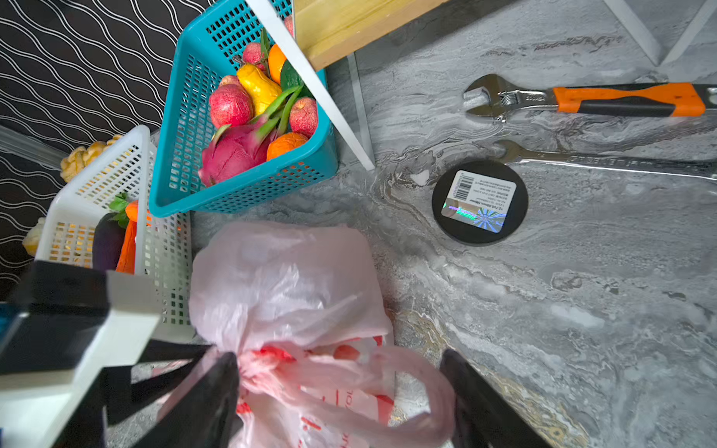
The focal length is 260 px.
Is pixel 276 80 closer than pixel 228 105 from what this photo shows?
No

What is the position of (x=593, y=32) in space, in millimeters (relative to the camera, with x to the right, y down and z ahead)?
(245, -188, 287)

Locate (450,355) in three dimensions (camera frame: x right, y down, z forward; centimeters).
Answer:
(3.2, 4.3, 9.5)

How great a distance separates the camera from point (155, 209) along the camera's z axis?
11.95 inches

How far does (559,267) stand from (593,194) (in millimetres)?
69

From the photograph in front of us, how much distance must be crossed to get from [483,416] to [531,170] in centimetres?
25.9

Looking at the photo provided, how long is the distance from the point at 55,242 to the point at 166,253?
0.866ft

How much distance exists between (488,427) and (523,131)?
11.40 inches

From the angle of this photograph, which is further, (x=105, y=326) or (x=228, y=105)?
(x=228, y=105)

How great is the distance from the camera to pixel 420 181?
30.8 cm

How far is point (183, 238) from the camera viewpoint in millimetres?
391

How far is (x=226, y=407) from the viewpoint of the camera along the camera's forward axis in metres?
0.081

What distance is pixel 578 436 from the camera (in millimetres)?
208

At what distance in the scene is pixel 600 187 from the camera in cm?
24.6

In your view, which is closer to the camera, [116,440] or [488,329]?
[488,329]

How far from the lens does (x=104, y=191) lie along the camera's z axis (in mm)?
442

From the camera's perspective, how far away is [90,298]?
0.098m

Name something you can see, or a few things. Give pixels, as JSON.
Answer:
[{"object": "loop handle", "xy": [420, 379]}]
